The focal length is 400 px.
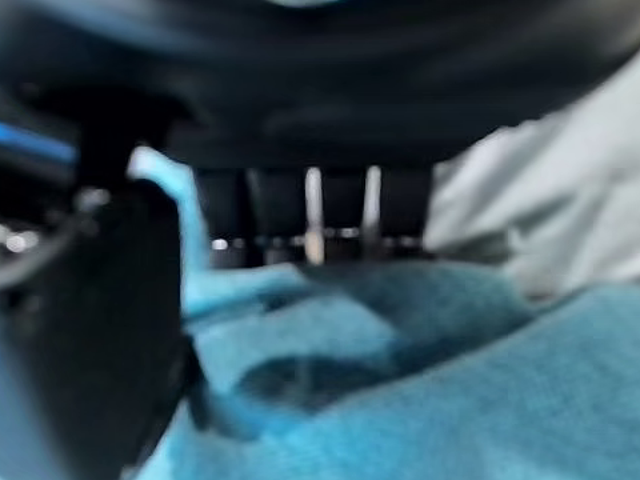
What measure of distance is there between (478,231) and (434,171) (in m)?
0.084

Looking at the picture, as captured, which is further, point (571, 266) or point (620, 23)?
point (571, 266)

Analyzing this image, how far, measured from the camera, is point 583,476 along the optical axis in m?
0.082

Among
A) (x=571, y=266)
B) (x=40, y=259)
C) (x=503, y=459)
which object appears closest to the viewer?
(x=40, y=259)

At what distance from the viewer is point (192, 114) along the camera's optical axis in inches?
2.65

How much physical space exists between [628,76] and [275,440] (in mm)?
223

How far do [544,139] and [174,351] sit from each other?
17.9 centimetres

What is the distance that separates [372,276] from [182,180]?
7.1 cm

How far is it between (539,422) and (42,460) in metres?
0.096

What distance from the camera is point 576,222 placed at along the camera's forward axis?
17.6cm

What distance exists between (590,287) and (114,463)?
11.3 centimetres

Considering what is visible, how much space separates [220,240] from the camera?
11.0 cm

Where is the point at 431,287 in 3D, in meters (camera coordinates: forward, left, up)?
(0.103, -0.029, -0.012)

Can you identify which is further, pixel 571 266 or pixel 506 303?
pixel 571 266

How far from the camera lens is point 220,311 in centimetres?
10.2

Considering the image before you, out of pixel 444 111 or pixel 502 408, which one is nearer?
pixel 444 111

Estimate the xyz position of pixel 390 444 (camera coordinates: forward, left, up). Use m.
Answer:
(0.086, -0.015, -0.044)

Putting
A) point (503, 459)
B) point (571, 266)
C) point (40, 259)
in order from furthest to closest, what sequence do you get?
point (571, 266), point (503, 459), point (40, 259)

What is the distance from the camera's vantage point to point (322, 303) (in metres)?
0.100

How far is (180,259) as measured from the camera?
0.075 meters

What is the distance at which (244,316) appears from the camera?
0.329 ft

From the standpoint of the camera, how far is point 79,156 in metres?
0.060

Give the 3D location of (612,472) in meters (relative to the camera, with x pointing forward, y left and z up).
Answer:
(0.082, -0.062, -0.049)
